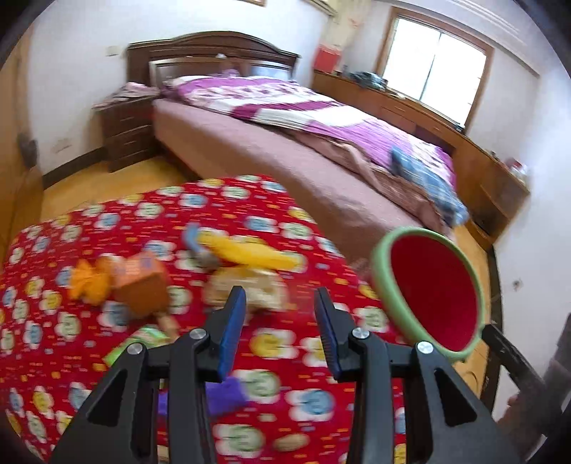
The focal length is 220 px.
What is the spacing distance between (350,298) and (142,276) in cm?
22.2

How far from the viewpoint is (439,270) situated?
354mm

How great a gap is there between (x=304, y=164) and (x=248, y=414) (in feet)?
2.391

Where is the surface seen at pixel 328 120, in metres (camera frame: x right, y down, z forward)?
(0.269, -0.686, 1.153)

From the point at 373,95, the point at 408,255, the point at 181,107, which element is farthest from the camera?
the point at 373,95

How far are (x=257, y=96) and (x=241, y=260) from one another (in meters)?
1.614

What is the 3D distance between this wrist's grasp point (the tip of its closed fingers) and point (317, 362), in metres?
0.110

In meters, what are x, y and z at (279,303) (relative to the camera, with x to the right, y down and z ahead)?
(-0.003, 0.062, 0.196)

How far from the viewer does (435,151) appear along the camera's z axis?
1.405m

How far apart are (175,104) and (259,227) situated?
4.532 feet

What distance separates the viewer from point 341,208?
0.636 meters

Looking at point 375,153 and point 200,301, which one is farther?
point 375,153

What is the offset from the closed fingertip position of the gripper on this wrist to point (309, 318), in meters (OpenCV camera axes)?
(0.029, 0.053, 0.090)

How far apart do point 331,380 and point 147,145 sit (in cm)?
181.1

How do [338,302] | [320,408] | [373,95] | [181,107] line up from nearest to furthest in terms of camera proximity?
[320,408]
[338,302]
[181,107]
[373,95]

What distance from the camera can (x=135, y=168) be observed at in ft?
4.315

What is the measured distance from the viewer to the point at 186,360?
60 mm

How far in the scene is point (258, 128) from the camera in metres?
0.937

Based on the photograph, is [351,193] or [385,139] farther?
[385,139]

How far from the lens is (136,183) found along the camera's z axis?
1.201 meters

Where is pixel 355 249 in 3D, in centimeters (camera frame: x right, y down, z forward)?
(22.2, 4.0, 64.2)

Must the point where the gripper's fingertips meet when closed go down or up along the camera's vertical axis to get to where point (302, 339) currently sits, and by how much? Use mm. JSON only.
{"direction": "down", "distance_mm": 69}

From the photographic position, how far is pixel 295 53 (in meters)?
2.163

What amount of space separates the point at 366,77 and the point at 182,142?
260.4 cm

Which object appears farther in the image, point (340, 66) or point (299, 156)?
point (340, 66)

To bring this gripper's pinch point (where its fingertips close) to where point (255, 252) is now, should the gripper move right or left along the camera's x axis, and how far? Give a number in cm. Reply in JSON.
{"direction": "left", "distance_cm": 2.4}

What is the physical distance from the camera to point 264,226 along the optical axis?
0.311 m
